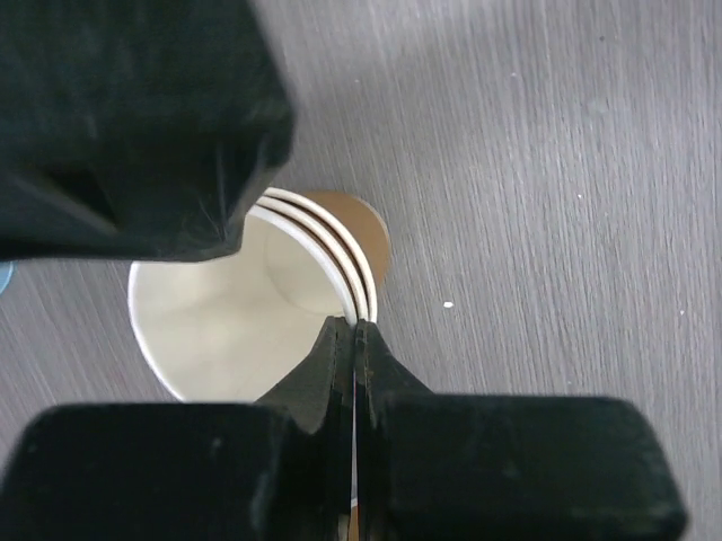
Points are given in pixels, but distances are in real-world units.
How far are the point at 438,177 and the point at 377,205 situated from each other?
0.127 ft

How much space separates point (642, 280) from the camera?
0.255 m

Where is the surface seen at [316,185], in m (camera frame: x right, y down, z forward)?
(-0.027, -0.052, 0.263)

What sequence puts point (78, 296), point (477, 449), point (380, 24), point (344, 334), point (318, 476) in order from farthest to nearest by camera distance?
point (78, 296) → point (380, 24) → point (344, 334) → point (318, 476) → point (477, 449)

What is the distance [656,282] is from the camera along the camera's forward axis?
0.255 meters

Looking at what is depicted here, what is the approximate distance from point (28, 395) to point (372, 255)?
0.293 meters

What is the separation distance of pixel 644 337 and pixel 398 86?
0.207 metres

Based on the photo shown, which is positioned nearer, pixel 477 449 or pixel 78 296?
pixel 477 449

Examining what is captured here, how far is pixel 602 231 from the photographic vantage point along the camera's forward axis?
251mm

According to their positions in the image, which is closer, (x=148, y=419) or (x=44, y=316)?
(x=148, y=419)

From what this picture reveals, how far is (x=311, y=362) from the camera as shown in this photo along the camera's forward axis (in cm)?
10.1

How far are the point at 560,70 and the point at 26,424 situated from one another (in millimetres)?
441

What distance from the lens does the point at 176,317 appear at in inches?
6.88

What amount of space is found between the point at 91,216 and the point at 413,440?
63 mm

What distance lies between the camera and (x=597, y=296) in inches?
10.27

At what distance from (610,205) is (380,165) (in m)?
0.131

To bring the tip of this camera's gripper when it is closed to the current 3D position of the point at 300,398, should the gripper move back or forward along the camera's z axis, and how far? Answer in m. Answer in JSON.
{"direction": "back", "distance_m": 0.069}

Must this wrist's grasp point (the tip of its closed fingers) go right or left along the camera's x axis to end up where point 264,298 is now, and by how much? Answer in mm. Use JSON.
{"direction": "left", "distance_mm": 45}

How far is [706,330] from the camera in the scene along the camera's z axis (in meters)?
0.259

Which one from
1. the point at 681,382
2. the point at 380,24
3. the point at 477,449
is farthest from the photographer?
the point at 681,382

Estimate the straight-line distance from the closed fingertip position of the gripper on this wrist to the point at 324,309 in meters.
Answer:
0.077

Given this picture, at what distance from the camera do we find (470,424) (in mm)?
33

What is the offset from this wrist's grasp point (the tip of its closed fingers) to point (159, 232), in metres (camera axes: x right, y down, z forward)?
(-0.034, -0.026, -0.068)

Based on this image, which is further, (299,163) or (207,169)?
(299,163)

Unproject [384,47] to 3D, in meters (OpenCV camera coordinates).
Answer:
(0.012, -0.122, 0.239)

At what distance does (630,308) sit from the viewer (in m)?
0.260

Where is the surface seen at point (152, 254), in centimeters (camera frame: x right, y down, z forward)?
(-4.2, -0.4, 8.8)
